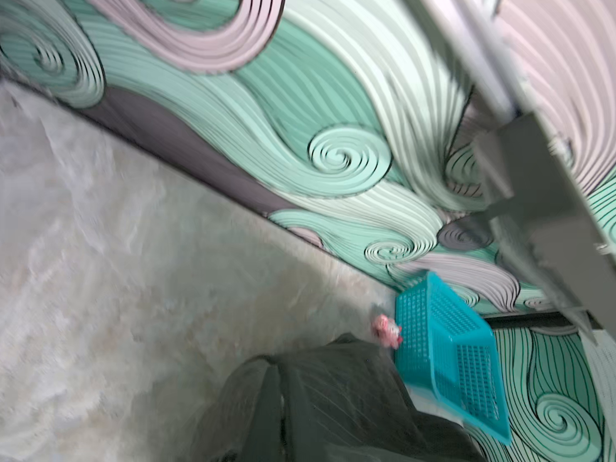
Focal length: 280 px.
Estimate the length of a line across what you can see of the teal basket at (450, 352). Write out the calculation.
True span ~ 37.2 cm
Edge pixels: (395, 304), (508, 413)
Span in pixels = sqrt((508 - 395)**2 + (413 - 304)**2) = 157 px
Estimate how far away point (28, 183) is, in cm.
32.8
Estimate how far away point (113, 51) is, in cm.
33.2
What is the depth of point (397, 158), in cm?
41.3
